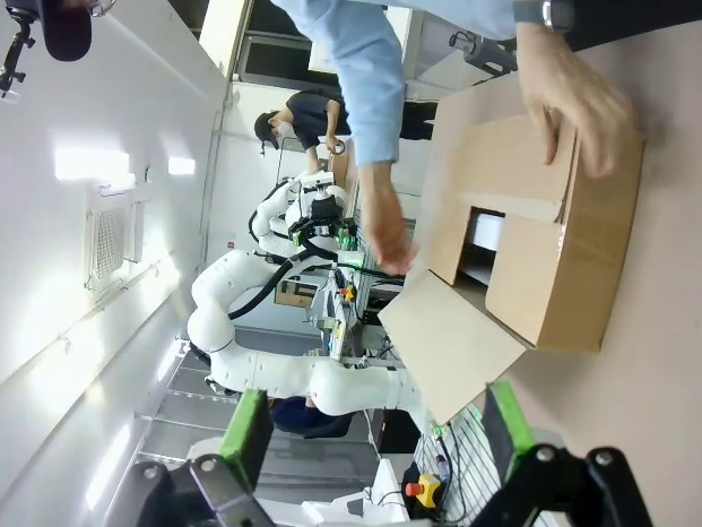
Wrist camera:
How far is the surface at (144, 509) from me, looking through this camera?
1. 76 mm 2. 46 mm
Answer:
1
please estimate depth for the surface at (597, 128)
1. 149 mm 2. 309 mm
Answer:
2
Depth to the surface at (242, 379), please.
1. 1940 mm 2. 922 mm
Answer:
2
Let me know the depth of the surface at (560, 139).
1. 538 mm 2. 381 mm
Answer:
2
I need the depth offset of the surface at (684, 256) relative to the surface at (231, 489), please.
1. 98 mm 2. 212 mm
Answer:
2
